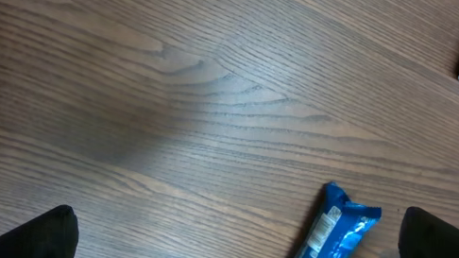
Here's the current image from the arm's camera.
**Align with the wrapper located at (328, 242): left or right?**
right

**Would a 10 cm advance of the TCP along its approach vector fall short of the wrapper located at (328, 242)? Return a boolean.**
true

